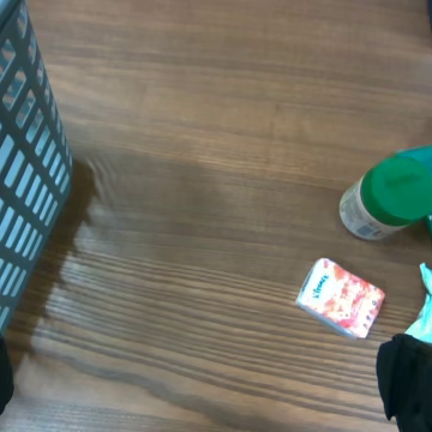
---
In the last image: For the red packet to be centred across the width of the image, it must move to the left.
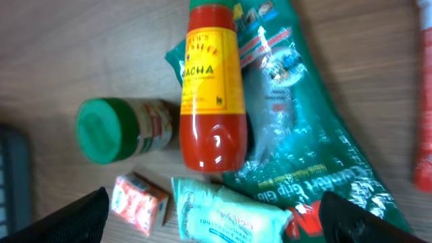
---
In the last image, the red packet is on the left.
